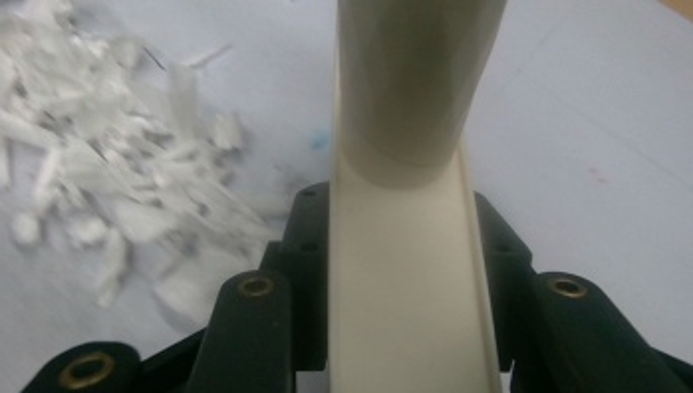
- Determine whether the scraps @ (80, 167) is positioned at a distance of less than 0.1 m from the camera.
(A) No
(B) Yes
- A
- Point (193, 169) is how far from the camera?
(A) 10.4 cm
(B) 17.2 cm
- B
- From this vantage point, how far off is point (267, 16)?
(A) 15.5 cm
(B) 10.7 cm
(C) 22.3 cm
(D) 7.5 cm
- C
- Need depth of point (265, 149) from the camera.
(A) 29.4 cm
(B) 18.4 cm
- B
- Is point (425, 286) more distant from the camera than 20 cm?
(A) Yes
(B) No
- B
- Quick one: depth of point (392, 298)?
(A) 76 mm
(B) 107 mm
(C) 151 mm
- A
